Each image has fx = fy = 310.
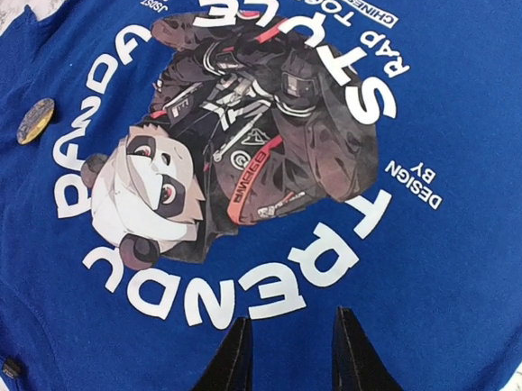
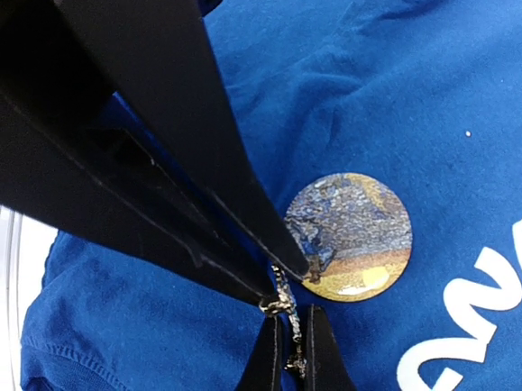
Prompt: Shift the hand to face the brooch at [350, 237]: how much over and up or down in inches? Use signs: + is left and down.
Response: -0.8, -1.1

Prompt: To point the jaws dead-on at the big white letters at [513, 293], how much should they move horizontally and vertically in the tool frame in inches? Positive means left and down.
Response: -3.0, -0.6

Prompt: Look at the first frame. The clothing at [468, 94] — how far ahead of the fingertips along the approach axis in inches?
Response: 4.3

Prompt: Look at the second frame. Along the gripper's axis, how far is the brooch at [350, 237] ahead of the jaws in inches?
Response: 0.6

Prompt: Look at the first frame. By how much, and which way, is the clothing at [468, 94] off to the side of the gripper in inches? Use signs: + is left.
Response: -4.6

